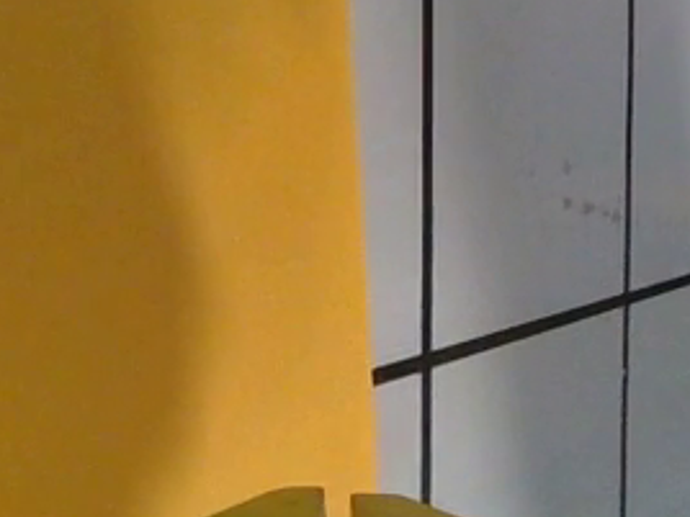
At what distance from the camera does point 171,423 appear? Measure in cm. 17.6 centimetres
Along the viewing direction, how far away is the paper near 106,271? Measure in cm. 16.4 centimetres
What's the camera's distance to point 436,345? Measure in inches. 9.4 inches
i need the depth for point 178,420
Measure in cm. 17.7 centimetres
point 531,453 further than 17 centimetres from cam yep
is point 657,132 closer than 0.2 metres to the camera nope
